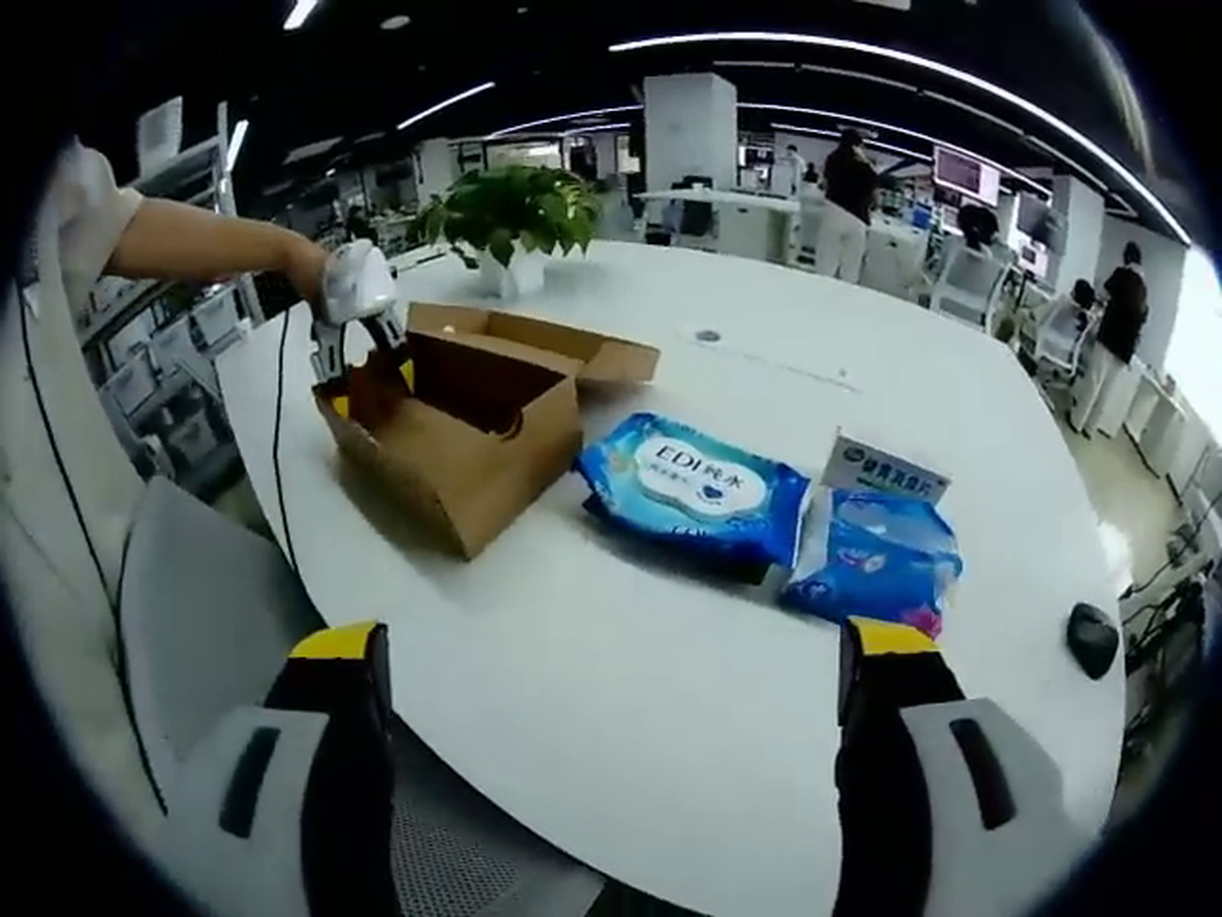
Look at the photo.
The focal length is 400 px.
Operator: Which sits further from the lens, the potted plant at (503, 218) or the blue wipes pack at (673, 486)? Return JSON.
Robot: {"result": "potted plant"}
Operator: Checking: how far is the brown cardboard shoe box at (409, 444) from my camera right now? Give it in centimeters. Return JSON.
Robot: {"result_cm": 41.5}
